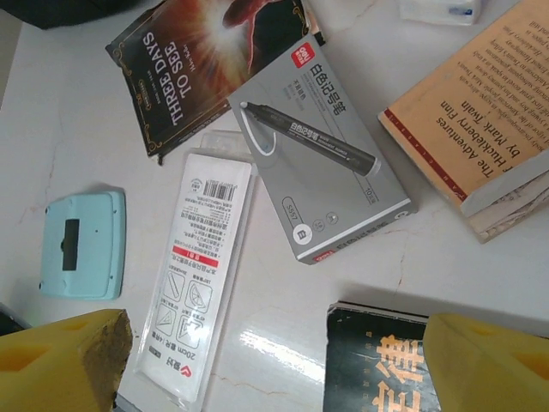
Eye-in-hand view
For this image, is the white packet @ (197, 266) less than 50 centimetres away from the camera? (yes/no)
Yes
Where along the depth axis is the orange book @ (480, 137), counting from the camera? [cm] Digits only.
19.6
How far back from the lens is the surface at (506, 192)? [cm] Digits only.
17.9
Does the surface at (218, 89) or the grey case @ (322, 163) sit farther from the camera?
surface at (218, 89)
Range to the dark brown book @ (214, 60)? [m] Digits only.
0.322
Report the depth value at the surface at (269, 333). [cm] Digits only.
26.8
